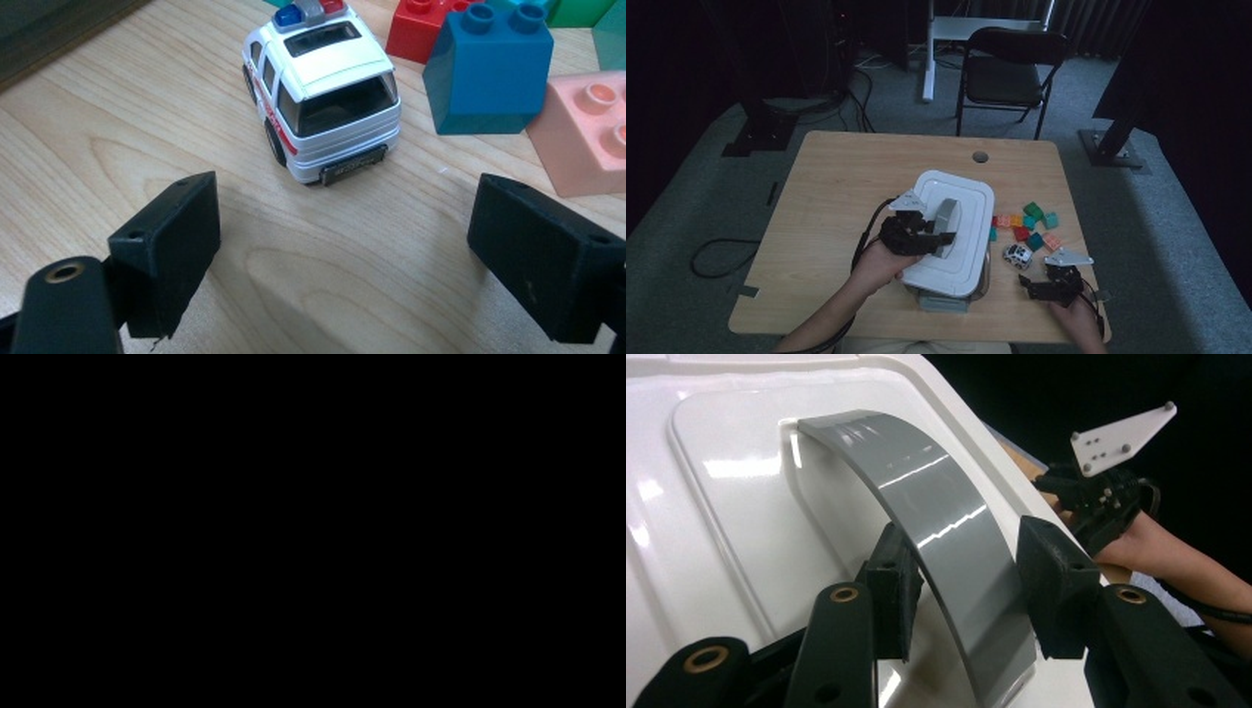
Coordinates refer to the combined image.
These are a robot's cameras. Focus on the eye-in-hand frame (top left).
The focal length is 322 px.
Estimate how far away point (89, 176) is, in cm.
11.3
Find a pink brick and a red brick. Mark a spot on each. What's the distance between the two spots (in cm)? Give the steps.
Pink brick: pixel (591, 133), depth ≈ 9.7 cm
Red brick: pixel (417, 25), depth ≈ 12.4 cm
Offset in the image plane ≈ 6.3 cm
Depth offset = 12.4 - 9.7 = 2.7 cm
Distance = √(offset in the image plane² + depth offset²) = √(6.3² + 2.7²) = 6.9 cm
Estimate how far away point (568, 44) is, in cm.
14.3
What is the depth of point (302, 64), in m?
0.085
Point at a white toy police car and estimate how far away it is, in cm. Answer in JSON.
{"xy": [325, 82], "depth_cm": 8.2}
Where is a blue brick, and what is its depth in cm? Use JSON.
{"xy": [488, 67], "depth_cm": 10.4}
